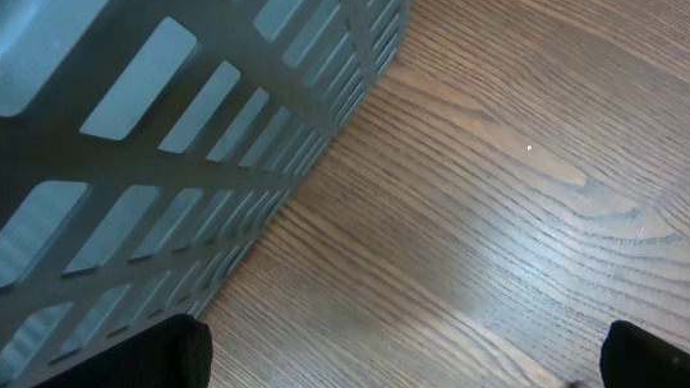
<question>lateral delta fingertips to the grey slatted basket seen at [185, 70]
Tell me briefly.</question>
<answer>0.05 m to the left.</answer>
<question>How far away along the pointing direction is the grey slatted basket seen at [185, 70] from the gripper fingertips? Tell me briefly.</question>
<answer>It's 0.03 m.</answer>
<question>Tell me whether the hand should shift up or down, as the wrist camera sees it, to point at the grey slatted basket seen at [185, 70]. Tell me briefly.</question>
<answer>The answer is up.</answer>
